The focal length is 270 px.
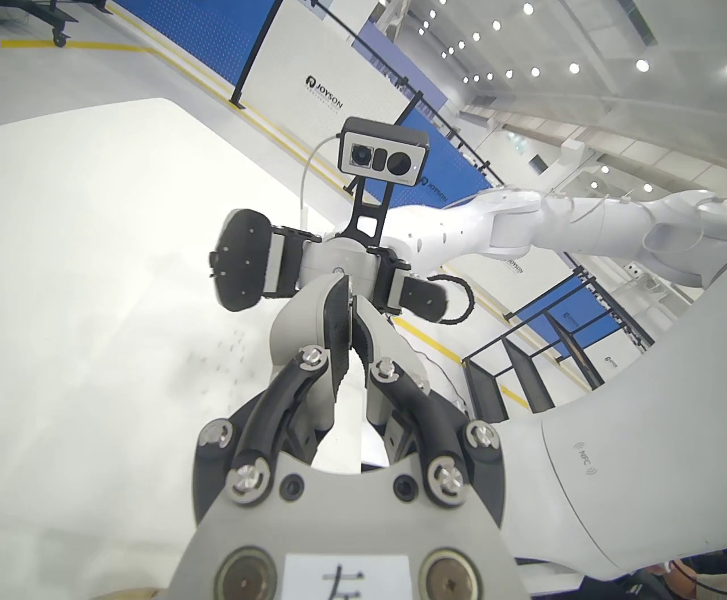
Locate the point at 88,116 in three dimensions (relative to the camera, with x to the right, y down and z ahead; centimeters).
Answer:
(-40.6, -28.3, 37.7)

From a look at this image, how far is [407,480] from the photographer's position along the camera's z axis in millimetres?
62

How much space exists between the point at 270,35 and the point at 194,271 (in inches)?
108.87

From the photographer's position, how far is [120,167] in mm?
366

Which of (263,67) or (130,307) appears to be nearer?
(130,307)

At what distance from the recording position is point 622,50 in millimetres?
3425

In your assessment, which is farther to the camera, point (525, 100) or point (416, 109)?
point (525, 100)

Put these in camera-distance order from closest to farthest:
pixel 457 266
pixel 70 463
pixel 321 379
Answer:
1. pixel 321 379
2. pixel 70 463
3. pixel 457 266

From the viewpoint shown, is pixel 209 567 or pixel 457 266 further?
pixel 457 266

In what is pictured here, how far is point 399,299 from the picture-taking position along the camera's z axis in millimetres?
204

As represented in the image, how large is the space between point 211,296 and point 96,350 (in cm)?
13.4

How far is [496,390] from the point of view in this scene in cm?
219.5

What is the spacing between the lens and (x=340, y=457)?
0.34m

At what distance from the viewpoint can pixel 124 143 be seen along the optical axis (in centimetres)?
39.6

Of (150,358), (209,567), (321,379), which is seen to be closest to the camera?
(209,567)

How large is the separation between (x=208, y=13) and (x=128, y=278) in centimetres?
294.1

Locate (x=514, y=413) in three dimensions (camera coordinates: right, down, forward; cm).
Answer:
(145.0, 101.4, 238.8)

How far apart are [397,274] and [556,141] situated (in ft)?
22.47

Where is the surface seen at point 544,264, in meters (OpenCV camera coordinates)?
(2.486, -0.468, 3.441)

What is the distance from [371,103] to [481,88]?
5414mm

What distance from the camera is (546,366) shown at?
3668mm

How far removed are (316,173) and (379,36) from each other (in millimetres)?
3712

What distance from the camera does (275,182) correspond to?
0.66m
